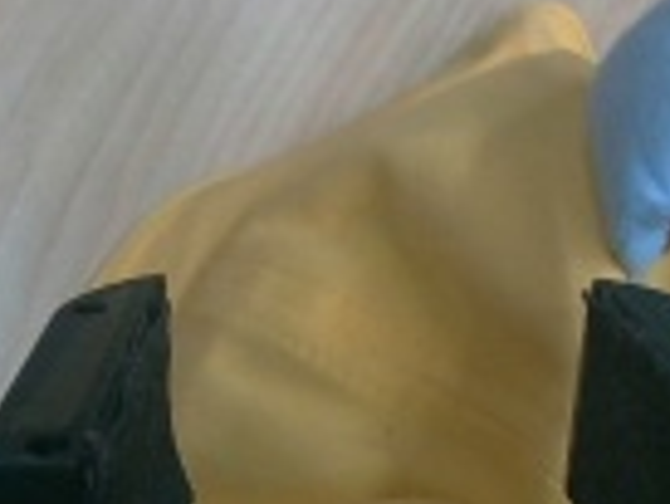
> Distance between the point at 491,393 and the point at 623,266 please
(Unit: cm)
Roughly 3.1 cm
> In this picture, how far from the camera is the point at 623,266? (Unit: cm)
Roughly 13.6 cm
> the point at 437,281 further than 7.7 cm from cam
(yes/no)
Yes
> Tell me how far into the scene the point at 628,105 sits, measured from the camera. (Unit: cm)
Roughly 13.6 cm
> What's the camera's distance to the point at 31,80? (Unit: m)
Roughly 0.272 m
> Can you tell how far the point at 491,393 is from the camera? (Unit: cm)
Roughly 15.7 cm
